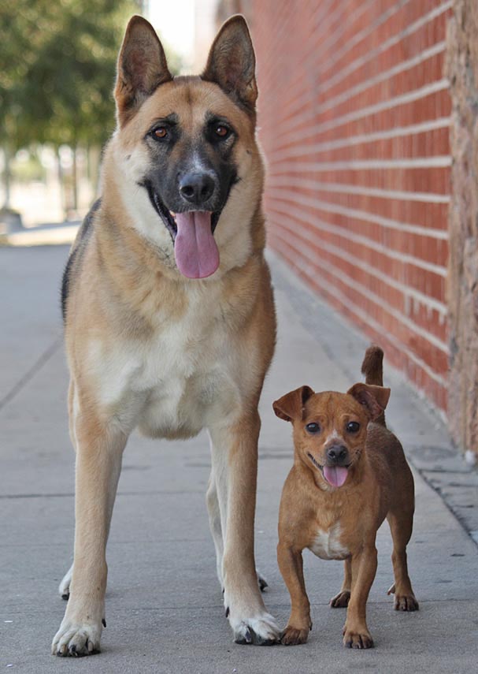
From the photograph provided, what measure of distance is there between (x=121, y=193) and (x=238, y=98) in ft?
1.84

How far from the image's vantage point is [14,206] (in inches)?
2520

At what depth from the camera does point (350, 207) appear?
424 inches

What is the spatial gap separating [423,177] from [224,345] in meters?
3.56

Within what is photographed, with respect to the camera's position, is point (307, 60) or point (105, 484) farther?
point (307, 60)

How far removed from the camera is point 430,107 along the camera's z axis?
710cm

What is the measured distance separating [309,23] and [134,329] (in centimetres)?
1047

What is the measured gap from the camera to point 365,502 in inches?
148

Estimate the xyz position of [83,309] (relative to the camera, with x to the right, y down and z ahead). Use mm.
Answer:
(-553, -98, 4238)

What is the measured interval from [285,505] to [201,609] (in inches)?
24.9

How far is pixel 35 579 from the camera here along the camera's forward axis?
457 centimetres

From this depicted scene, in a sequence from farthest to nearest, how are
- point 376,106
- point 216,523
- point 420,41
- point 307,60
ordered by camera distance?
point 307,60 → point 376,106 → point 420,41 → point 216,523

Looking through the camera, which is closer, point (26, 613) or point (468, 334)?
point (26, 613)

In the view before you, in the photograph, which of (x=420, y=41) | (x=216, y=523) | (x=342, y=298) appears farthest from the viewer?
(x=342, y=298)

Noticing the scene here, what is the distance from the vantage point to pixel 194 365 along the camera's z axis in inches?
161

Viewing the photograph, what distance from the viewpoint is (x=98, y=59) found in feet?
107

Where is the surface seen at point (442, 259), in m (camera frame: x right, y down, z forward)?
(1.15, -0.44, 6.79)

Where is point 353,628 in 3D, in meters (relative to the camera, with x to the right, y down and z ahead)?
(0.36, 0.90, 3.71)

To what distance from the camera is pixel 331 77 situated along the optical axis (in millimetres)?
11984

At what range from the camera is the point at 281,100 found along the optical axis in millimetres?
18844

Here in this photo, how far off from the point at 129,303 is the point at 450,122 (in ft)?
9.42

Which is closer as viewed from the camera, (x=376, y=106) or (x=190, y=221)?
(x=190, y=221)

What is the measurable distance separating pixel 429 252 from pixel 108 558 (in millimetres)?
3215
